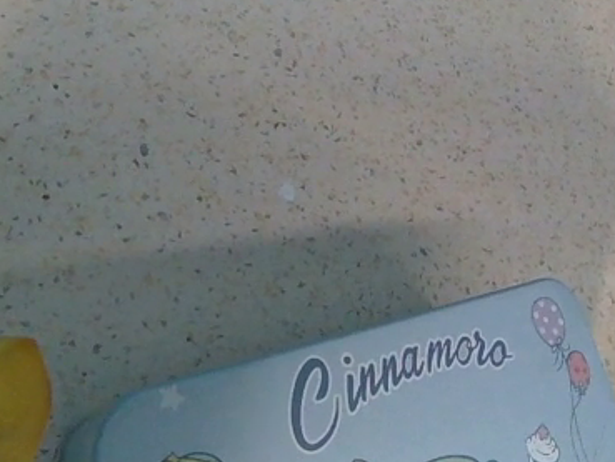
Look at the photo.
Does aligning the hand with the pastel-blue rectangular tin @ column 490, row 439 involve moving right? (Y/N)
Y.

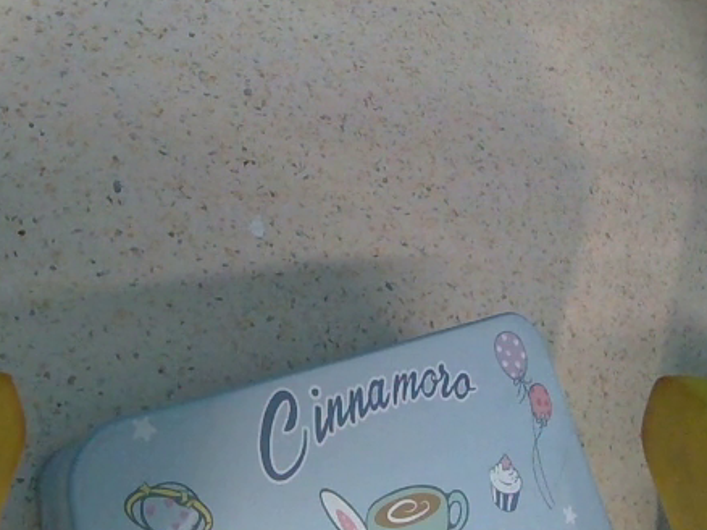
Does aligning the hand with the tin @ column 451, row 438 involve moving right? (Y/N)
Y.

